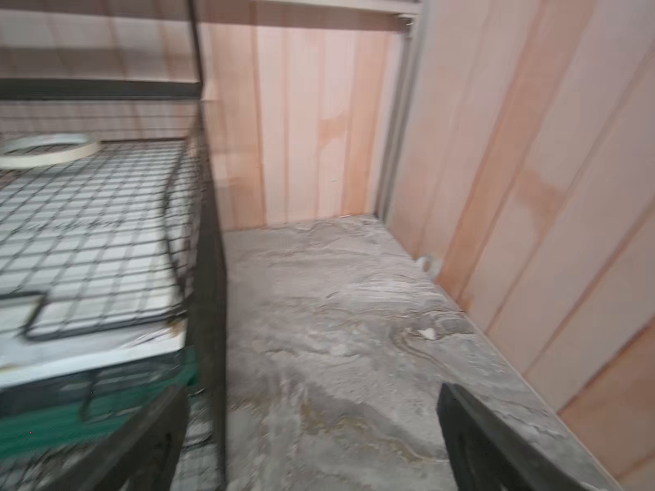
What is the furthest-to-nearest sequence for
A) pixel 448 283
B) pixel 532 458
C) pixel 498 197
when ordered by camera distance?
1. pixel 448 283
2. pixel 498 197
3. pixel 532 458

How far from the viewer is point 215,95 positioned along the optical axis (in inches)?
17.83

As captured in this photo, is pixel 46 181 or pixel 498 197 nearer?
pixel 46 181

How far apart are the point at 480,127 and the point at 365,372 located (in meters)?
0.37

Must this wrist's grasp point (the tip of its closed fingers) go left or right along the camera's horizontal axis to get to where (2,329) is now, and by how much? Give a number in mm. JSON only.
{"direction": "left", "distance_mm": 166}

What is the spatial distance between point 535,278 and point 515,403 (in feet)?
0.48

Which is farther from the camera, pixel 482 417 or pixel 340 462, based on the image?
pixel 340 462

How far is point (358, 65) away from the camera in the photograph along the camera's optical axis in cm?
49.6

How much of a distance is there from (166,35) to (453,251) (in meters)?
0.56

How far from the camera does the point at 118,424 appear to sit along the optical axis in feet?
0.53

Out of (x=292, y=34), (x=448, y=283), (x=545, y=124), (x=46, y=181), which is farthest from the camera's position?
(x=448, y=283)

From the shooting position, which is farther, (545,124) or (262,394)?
(545,124)

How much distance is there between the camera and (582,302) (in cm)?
31.5

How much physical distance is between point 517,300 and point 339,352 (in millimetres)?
260

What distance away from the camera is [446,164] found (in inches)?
19.42

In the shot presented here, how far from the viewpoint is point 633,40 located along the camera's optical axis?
0.26m

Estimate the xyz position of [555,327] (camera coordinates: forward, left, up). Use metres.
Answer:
(0.344, -0.275, -0.092)

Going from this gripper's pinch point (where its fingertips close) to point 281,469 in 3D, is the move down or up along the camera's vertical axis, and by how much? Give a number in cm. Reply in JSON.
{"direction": "down", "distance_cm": 14.9}

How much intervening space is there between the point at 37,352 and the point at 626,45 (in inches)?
19.74

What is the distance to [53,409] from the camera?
0.501 feet

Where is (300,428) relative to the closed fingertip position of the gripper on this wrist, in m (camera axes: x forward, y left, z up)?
(0.195, 0.026, -0.130)

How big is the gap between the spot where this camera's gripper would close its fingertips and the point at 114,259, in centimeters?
16.3

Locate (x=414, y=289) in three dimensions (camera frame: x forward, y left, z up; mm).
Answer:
(478, -148, -70)

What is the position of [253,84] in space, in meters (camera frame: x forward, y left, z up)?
(0.459, 0.126, 0.255)

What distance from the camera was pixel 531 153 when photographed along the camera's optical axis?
0.35m

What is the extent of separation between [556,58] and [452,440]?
15.98 inches

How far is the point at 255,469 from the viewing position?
0.26 metres
